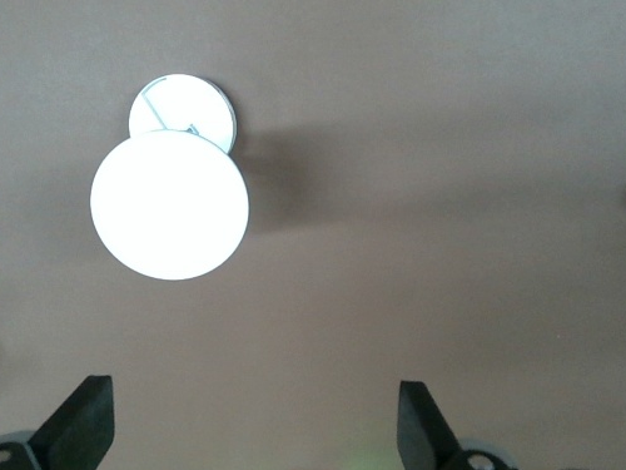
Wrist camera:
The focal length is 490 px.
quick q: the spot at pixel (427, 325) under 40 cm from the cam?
no
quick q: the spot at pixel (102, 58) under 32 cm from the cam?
no
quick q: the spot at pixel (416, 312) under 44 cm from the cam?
no
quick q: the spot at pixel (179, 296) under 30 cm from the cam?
no
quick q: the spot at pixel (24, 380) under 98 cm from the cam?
yes
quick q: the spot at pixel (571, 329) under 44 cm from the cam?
no
